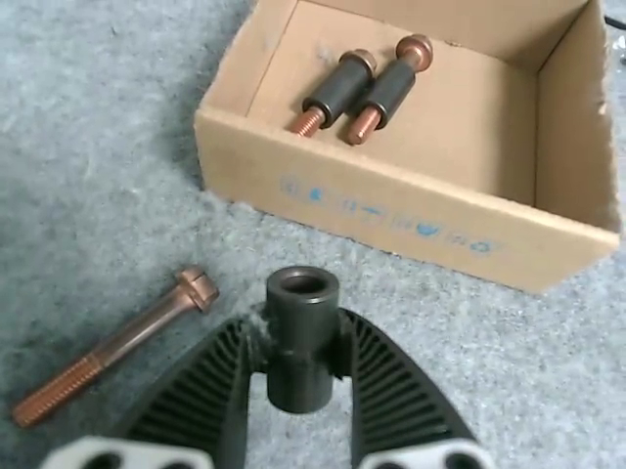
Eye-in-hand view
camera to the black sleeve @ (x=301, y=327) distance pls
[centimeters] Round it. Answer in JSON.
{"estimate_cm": 11}
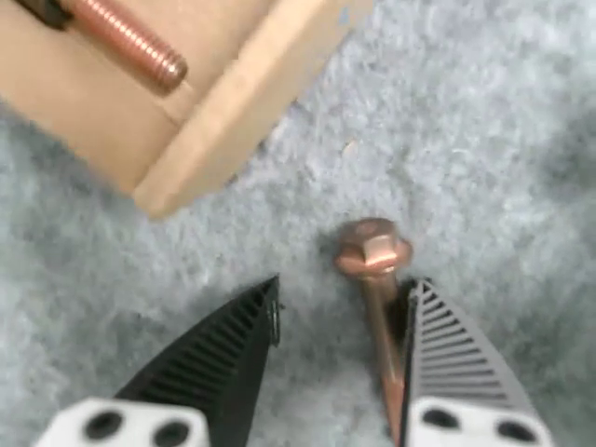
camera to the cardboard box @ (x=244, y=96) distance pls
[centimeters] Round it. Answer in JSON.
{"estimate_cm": 7}
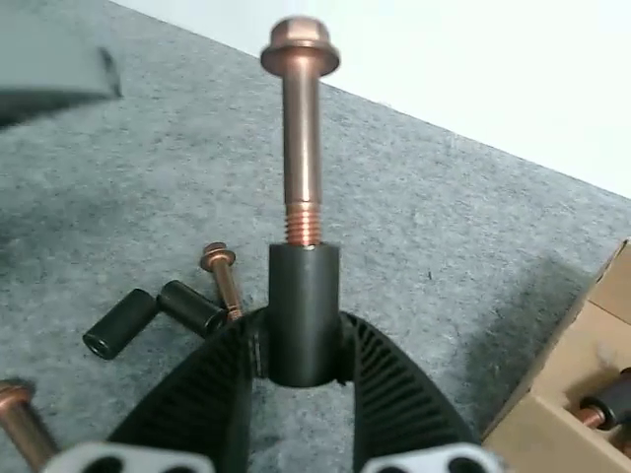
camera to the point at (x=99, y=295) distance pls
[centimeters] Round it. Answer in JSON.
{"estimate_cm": 24}
